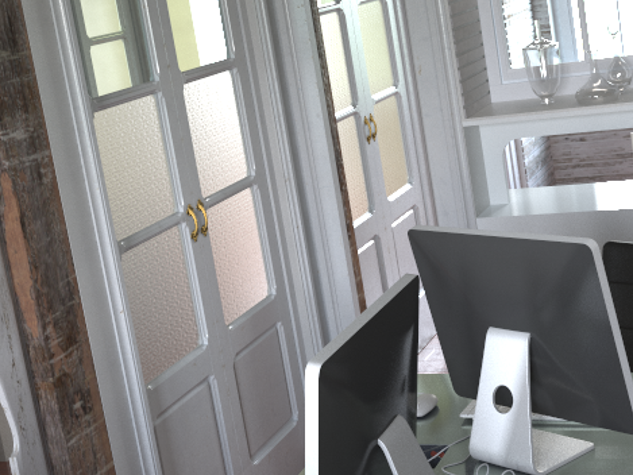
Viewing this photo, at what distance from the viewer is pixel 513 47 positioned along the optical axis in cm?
431

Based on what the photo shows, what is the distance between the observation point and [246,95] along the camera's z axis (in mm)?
4115

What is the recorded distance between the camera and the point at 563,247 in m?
2.29

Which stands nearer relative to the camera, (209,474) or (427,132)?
(209,474)

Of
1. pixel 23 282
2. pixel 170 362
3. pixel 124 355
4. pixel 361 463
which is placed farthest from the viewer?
pixel 170 362

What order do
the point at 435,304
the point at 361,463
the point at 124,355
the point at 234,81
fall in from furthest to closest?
the point at 234,81, the point at 124,355, the point at 435,304, the point at 361,463

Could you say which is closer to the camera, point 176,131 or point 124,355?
point 124,355

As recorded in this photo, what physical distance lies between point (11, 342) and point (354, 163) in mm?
2318

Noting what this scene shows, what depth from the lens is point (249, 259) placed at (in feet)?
13.5

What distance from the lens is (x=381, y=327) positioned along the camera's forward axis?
6.71ft

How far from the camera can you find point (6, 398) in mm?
2907

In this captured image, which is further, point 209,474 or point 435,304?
point 209,474

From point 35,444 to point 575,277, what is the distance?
145cm

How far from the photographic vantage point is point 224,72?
13.2 ft

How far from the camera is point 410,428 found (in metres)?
2.24

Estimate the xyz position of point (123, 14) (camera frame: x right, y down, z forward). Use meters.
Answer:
(-0.57, -0.66, 3.48)

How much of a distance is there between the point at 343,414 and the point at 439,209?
2.37m

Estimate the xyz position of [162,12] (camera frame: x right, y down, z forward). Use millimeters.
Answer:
(-475, -693, 3642)

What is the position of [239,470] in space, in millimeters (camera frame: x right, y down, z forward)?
(-251, 754, 3937)

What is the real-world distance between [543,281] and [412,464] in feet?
1.61

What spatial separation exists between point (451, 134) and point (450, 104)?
4.0 inches

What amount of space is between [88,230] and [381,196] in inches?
87.4

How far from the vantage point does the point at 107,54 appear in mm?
3390
